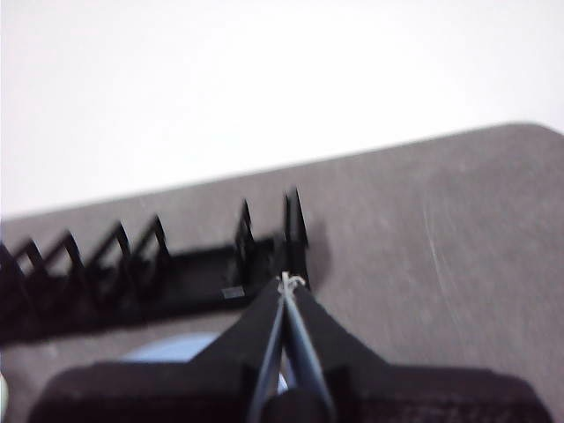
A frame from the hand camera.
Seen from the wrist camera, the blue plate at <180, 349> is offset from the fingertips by 0.100 metres left.
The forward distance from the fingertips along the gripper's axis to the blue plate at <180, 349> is 0.183 metres.
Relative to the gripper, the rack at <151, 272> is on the left.
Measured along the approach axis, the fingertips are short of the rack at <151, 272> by 0.301 metres.
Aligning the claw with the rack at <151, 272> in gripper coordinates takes 0.164 metres left and 0.169 metres down.
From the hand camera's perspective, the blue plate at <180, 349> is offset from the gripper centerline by 0.182 metres down.
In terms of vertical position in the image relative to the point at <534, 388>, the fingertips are further up.
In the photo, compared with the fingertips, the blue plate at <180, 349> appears lower.
